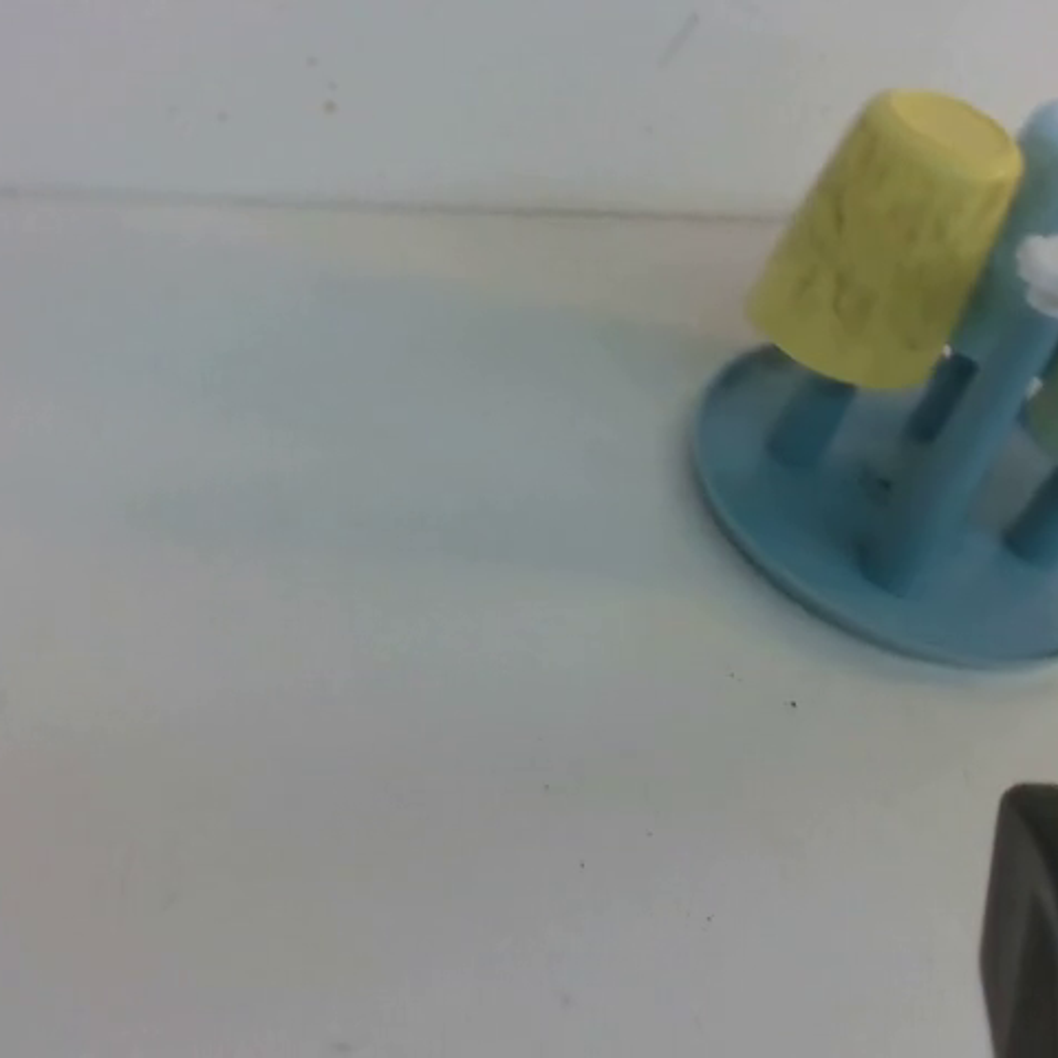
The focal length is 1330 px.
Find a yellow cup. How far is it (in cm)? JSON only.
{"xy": [860, 292], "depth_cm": 44.7}
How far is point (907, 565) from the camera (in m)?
0.484
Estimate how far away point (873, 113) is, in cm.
43.1
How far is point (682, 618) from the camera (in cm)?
47.5
